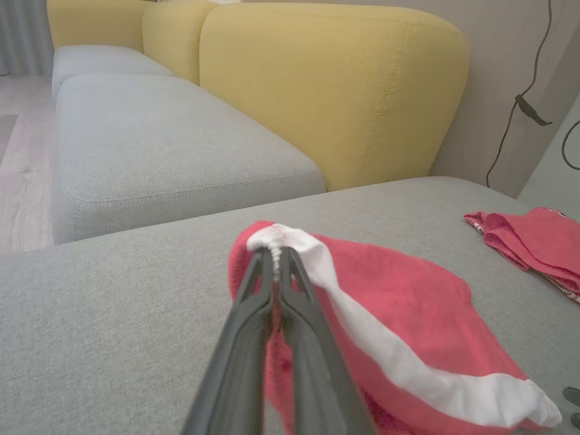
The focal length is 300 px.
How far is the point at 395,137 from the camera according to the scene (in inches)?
27.43

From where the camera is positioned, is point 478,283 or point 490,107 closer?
point 478,283

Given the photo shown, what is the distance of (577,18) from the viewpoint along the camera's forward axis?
1.914 feet

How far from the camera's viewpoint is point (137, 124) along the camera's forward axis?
69.2 cm

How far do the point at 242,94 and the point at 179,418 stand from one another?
1.099 meters

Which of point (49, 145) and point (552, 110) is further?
point (49, 145)

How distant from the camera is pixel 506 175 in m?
0.761

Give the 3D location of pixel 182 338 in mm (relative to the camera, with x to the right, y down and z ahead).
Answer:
(-88, 99, 232)

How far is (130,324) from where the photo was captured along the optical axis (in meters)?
0.235

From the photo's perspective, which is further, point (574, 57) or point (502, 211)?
point (574, 57)

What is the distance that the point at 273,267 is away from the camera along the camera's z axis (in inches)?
3.57

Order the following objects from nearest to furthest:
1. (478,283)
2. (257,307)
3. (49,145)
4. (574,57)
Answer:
1. (257,307)
2. (478,283)
3. (574,57)
4. (49,145)

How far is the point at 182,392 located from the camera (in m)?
0.196

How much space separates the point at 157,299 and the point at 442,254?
0.345 metres

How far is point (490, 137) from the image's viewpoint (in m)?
0.742

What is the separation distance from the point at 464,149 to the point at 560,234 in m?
0.434

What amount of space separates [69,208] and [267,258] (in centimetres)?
52.2

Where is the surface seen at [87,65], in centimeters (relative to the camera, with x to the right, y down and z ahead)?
(-96.7, -72.9, 135.9)

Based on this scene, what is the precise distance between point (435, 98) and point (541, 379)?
615 millimetres

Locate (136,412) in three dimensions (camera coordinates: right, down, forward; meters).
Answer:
(-0.101, 0.129, 0.181)

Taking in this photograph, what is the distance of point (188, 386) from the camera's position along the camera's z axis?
7.89 inches

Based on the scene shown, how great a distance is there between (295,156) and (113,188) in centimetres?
41.8

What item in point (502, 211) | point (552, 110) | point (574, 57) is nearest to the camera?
point (502, 211)
